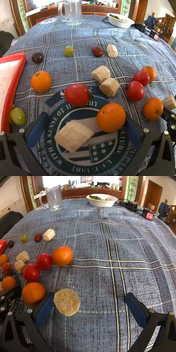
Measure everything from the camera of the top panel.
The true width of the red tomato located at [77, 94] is 3.3 cm.
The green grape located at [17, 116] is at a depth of 8.9 cm.
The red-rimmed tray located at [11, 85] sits 10.2 cm from the camera.
